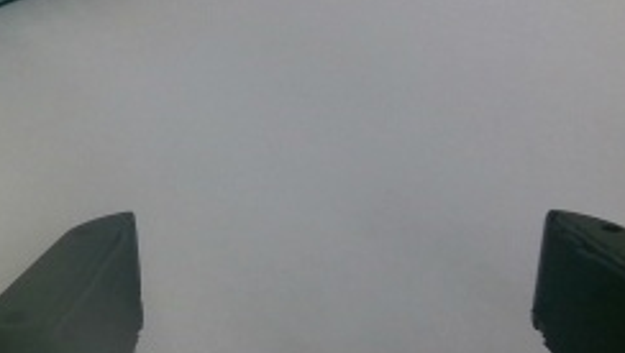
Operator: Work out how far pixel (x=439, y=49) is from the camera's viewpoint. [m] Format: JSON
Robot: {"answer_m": 0.280}
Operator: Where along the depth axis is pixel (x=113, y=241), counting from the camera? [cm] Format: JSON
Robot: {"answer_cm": 8.6}
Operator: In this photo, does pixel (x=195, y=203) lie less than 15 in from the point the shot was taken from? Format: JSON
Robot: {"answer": true}
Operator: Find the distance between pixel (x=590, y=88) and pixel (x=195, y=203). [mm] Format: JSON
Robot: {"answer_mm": 182}
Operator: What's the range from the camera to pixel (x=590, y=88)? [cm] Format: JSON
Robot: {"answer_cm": 25.6}
